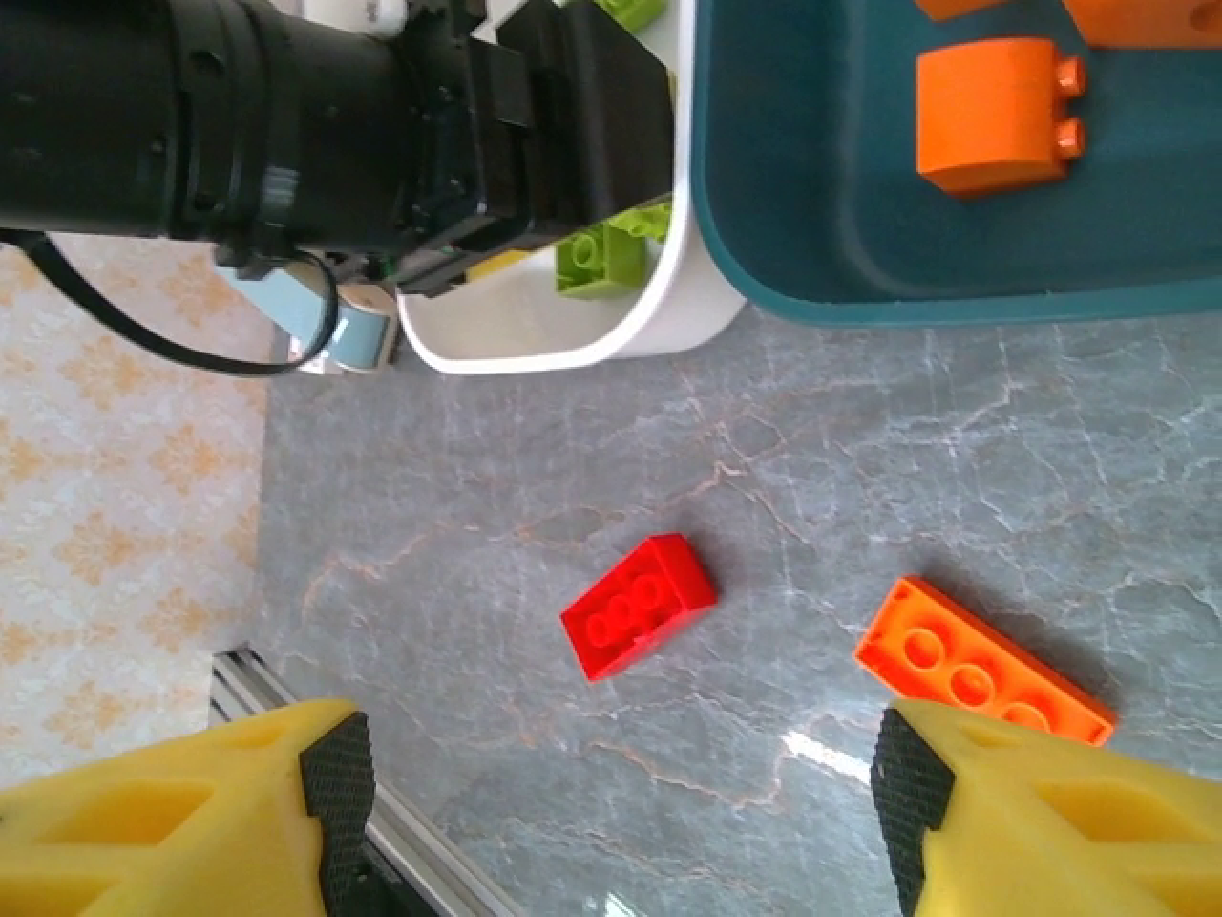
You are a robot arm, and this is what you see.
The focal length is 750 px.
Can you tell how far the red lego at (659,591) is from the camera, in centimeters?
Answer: 27.8 cm.
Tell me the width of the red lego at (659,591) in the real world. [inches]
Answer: 1.3 in.
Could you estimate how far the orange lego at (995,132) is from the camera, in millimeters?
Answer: 189 mm.
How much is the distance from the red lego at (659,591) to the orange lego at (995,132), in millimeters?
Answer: 180 mm.
